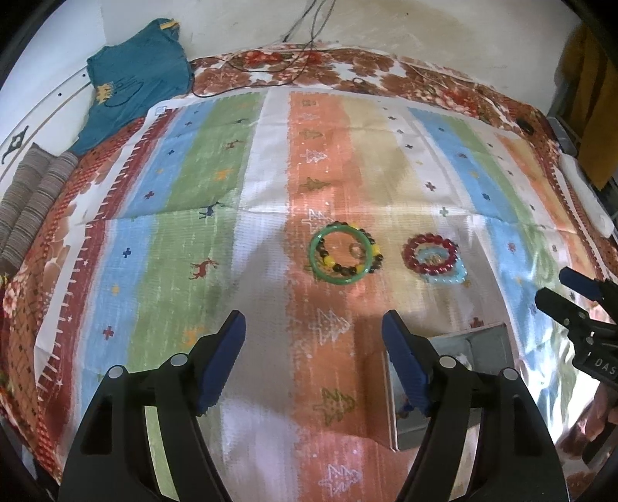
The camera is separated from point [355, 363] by 215 mm.
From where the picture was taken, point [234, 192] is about 312 mm away.
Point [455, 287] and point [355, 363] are 162 mm apart.
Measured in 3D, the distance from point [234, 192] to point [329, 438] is 319 mm.
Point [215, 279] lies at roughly 248 mm from the camera.
